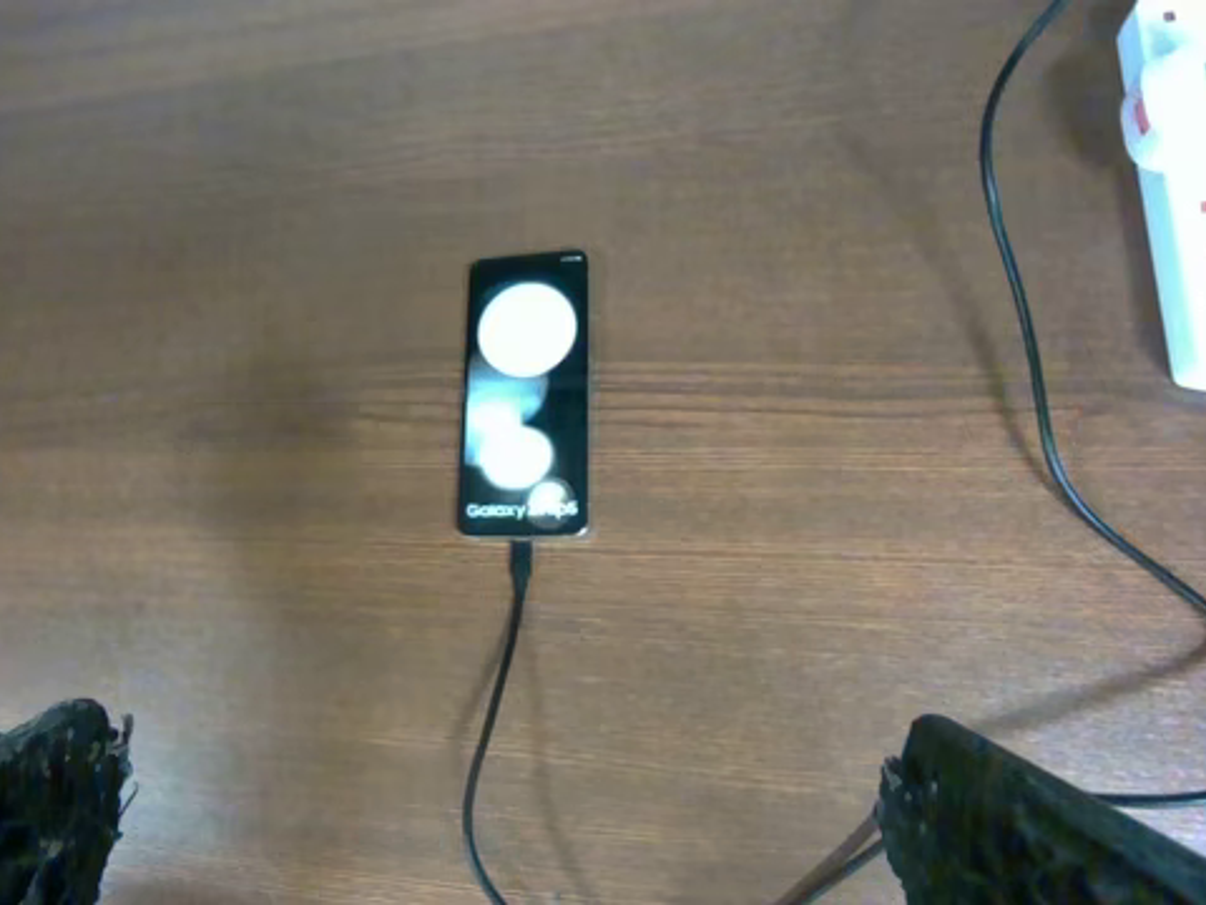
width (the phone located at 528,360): 0.070 m
